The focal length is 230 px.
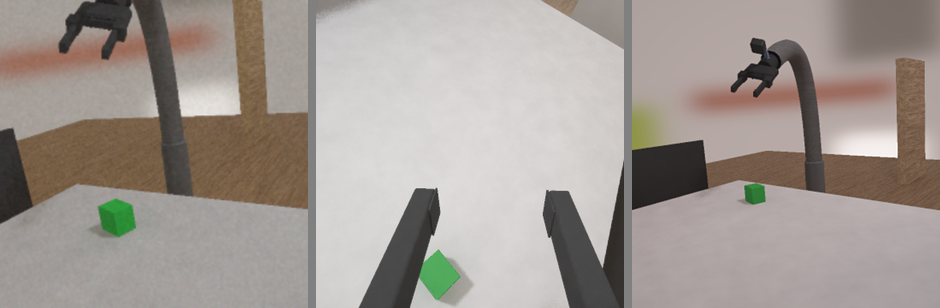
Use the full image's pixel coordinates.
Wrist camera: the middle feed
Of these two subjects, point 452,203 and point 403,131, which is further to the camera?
point 403,131

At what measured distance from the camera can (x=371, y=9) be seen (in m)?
0.714

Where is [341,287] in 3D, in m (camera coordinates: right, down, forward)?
(-0.187, 0.196, 0.363)

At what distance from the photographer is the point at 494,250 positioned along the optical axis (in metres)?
0.429

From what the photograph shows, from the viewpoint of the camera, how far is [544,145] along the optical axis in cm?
58.6

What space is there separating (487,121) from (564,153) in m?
0.215

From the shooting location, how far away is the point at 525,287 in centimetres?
40.6

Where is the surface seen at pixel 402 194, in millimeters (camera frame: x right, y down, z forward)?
(-124, 76, 451)

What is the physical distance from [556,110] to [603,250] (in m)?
0.382

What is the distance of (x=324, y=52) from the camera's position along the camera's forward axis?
0.592 meters

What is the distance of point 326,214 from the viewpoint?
411 mm

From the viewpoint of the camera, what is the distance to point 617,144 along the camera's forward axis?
0.645m

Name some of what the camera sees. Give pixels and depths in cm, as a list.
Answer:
- block [438, 275]: 34.9 cm

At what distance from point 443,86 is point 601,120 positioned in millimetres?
480

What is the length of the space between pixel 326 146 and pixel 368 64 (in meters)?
0.244

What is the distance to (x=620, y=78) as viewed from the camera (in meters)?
0.833
